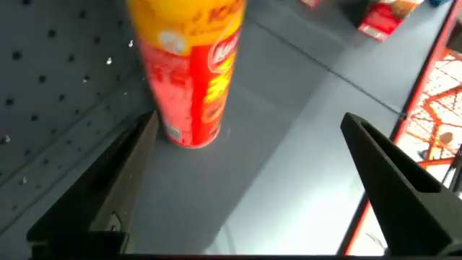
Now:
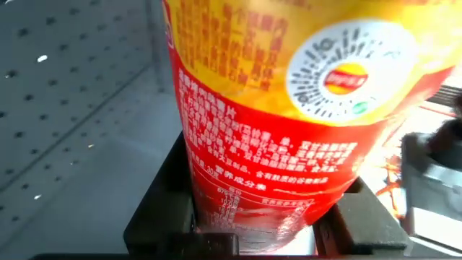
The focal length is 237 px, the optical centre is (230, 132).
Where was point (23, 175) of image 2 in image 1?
[129, 80]
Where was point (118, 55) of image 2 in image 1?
out of view
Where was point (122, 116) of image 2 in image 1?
hidden
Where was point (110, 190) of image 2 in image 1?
hidden
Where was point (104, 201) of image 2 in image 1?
hidden
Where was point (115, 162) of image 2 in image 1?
hidden
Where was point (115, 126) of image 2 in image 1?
hidden
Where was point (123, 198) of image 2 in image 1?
hidden
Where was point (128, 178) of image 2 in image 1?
hidden
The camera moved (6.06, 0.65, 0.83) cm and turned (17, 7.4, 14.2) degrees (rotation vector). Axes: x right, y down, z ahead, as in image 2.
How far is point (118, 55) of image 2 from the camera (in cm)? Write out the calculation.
Match in image 1: out of view, so can't triangulate
Depth ≈ 28.4 cm
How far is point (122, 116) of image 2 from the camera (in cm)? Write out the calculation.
Match in image 1: hidden, so can't triangulate
Depth ≈ 32.9 cm
